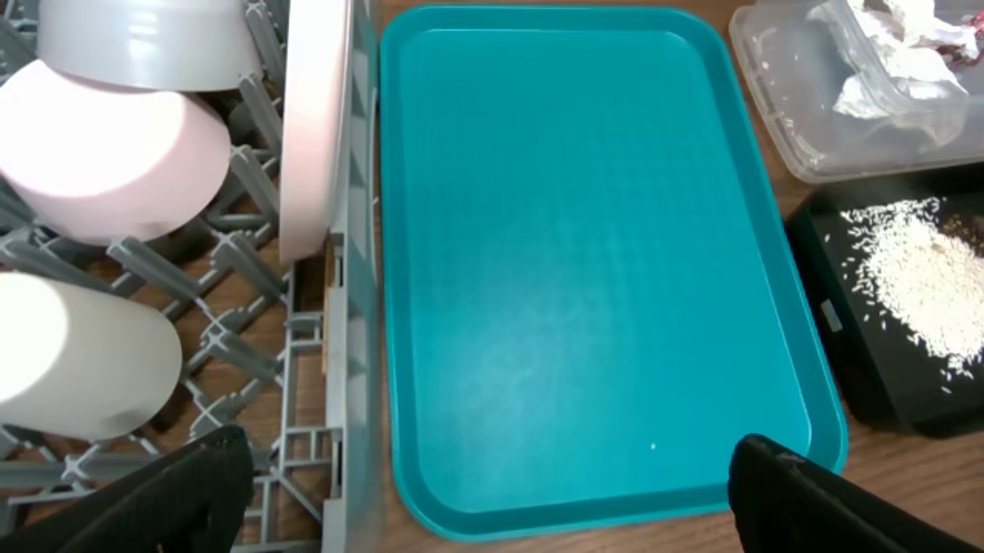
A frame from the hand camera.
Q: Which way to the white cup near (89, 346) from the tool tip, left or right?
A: Left, judging by the image.
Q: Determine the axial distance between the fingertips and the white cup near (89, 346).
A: Approx. 0.113 meters.
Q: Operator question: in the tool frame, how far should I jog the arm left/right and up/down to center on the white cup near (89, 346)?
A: It's 0.180 meters left and 0.052 meters down in the gripper's frame.
